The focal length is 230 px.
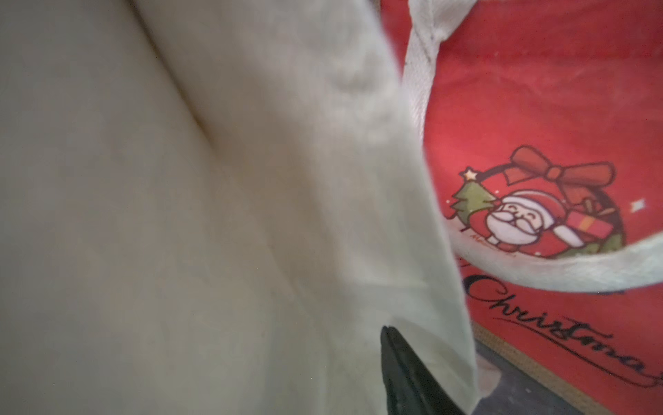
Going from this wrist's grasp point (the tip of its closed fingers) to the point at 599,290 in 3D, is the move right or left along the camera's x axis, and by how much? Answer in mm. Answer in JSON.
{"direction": "right", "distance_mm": 126}

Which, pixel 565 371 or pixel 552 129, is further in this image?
pixel 565 371

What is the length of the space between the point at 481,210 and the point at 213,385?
0.195 meters

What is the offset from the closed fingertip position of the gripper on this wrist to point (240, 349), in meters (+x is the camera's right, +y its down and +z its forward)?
(-0.036, 0.005, 0.002)

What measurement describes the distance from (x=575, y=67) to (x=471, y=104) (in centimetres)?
4.6

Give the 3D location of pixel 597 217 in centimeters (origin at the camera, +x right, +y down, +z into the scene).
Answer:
(15.3, 0.6, 13.0)

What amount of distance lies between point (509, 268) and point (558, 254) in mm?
55

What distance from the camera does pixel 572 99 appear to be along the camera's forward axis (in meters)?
0.110

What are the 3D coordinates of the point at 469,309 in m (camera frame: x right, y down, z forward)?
(0.136, 0.091, 0.218)

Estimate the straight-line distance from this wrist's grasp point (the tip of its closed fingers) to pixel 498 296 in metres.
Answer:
0.184

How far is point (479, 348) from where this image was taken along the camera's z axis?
206mm

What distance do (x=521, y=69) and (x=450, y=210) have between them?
10.6 centimetres

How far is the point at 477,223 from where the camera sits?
0.607ft

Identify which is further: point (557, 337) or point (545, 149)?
point (557, 337)

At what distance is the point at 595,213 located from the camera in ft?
0.427

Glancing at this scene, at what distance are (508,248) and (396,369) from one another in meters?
0.158

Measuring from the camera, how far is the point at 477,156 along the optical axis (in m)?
0.161

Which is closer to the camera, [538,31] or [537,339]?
[538,31]

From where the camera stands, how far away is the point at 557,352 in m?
0.179

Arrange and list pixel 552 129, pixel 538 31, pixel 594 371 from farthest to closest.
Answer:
pixel 594 371 → pixel 552 129 → pixel 538 31

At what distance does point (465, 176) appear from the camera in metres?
0.173

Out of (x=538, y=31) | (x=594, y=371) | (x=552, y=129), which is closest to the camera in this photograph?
(x=538, y=31)

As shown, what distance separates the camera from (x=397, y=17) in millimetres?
137

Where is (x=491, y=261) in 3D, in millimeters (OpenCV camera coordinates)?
(99, 30, 138)

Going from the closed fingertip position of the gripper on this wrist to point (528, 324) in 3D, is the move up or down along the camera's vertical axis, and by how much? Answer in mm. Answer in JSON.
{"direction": "down", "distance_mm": 40}

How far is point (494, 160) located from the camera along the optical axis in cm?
15.5

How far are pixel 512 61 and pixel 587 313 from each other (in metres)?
0.164
